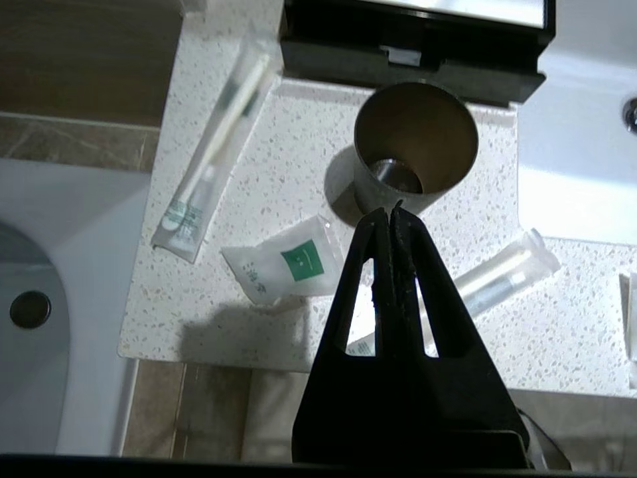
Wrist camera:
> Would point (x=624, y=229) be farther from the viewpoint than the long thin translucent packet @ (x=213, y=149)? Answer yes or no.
yes
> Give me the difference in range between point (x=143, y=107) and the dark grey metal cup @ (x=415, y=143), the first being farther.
by 0.269 m
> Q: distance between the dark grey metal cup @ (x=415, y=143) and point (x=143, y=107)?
It's about 0.422 m.
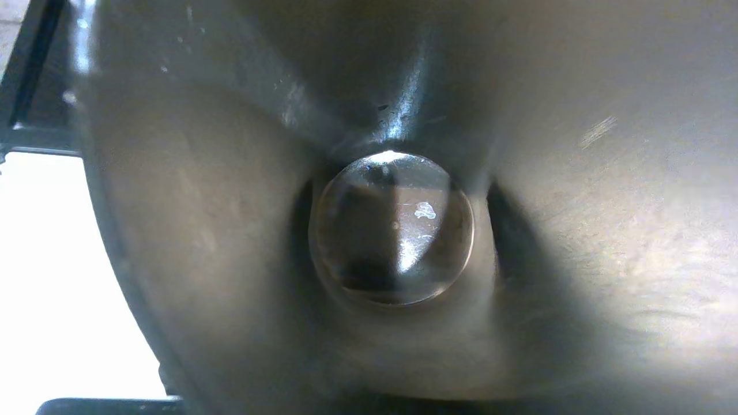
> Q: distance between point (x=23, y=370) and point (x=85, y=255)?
It's about 0.042 m.
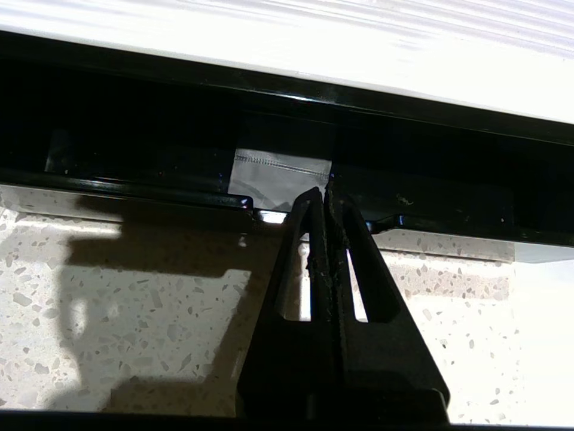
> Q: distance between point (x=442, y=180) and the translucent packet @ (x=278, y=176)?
It's about 0.073 m.
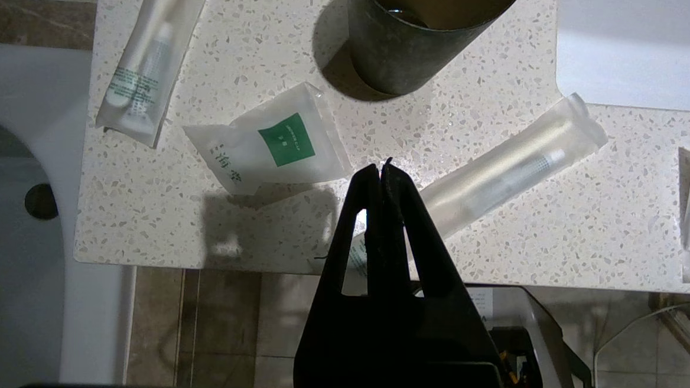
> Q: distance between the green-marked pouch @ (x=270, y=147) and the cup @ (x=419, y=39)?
It's about 0.105 m.
